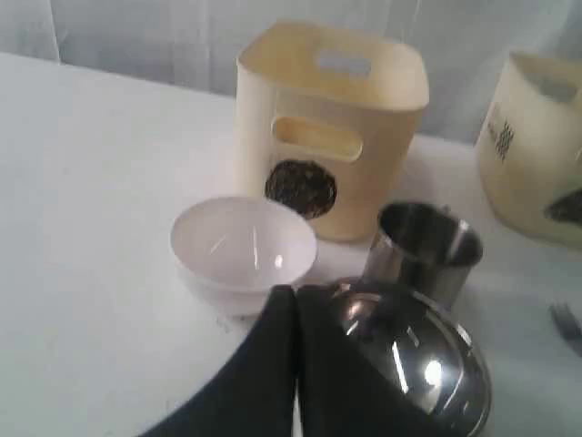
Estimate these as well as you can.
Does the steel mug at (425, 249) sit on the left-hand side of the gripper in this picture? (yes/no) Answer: No.
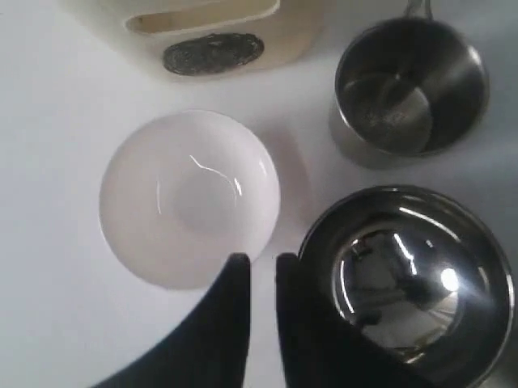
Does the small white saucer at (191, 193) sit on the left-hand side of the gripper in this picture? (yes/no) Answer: Yes.
